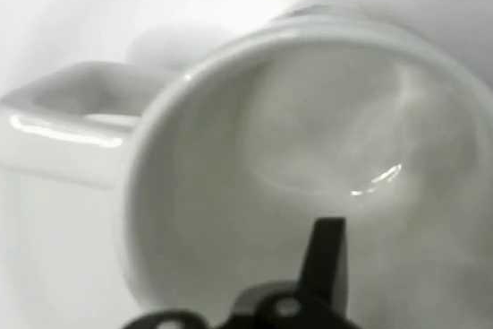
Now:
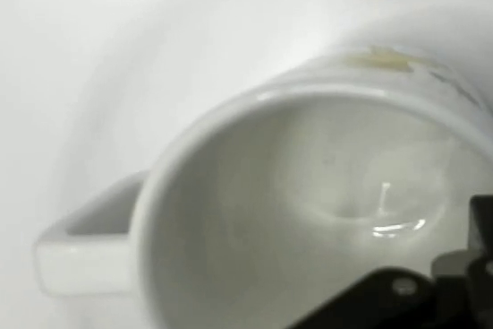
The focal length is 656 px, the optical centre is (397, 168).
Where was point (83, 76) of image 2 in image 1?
hidden
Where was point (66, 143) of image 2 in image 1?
hidden
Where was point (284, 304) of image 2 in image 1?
out of view
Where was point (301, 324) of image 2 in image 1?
on the gripper
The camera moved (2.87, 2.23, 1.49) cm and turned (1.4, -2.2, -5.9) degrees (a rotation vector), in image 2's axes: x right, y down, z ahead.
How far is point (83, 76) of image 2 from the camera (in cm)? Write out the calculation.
Match in image 1: hidden, so can't triangulate
Depth ≈ 21.4 cm
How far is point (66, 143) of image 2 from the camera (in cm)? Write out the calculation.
Match in image 1: hidden, so can't triangulate
Depth ≈ 22.2 cm
